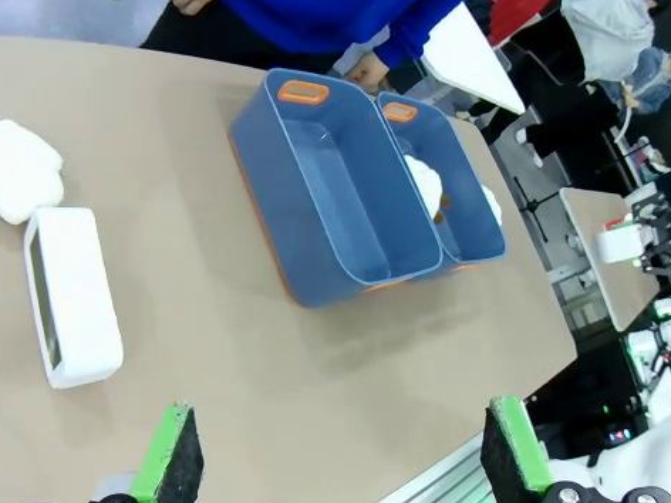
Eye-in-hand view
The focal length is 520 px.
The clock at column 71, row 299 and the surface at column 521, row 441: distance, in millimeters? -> 331 mm.
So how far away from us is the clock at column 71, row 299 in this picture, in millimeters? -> 342 mm.
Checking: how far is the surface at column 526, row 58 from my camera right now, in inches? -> 132.2 in.
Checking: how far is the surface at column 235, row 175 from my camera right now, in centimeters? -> 60.0 cm.
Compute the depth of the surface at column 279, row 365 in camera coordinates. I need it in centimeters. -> 53.0 cm.
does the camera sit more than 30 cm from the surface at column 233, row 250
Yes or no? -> Yes.
